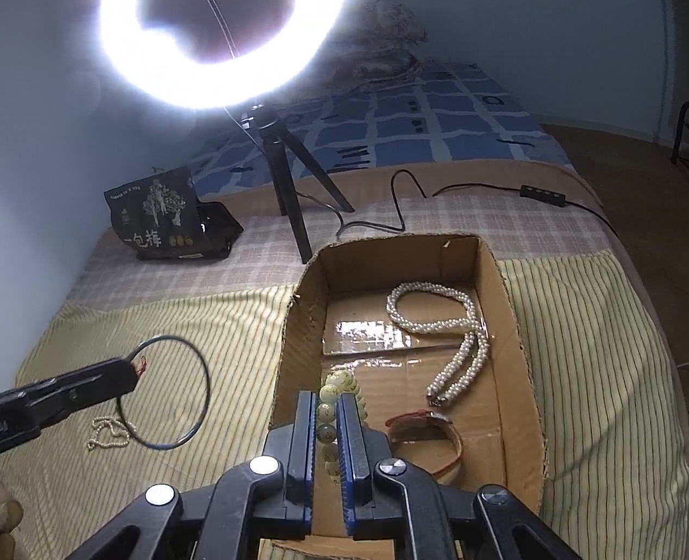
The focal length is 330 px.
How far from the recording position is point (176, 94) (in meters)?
0.307

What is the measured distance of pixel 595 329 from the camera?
0.842 feet

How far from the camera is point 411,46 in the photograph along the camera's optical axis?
0.852 m

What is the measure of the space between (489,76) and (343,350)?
3.914 ft

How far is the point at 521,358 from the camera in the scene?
208mm

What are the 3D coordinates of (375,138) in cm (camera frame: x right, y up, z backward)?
(7.1, 31.6, -69.6)

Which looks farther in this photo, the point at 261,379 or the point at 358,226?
the point at 358,226

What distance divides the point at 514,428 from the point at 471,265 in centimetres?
16.4

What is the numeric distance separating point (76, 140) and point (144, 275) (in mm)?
438

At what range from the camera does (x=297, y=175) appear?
2.089 feet

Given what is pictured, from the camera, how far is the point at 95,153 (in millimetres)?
605

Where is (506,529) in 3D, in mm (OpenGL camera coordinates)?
(36, -51, -50)

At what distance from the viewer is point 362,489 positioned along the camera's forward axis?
69 millimetres

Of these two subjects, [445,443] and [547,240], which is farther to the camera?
[547,240]

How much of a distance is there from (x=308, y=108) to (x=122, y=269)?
0.750 meters

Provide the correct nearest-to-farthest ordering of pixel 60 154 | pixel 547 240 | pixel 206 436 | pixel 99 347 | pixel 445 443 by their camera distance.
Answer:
pixel 445 443
pixel 206 436
pixel 547 240
pixel 99 347
pixel 60 154

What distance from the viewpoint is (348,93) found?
0.997 m

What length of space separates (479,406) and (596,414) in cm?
11.2

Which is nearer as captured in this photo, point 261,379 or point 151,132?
point 261,379

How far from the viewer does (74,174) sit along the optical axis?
1.807 ft

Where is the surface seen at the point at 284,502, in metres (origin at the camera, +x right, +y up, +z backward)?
(-0.013, -0.051, -0.064)

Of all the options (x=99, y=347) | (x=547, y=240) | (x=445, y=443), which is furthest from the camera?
(x=99, y=347)

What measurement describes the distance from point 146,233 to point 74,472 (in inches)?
15.03
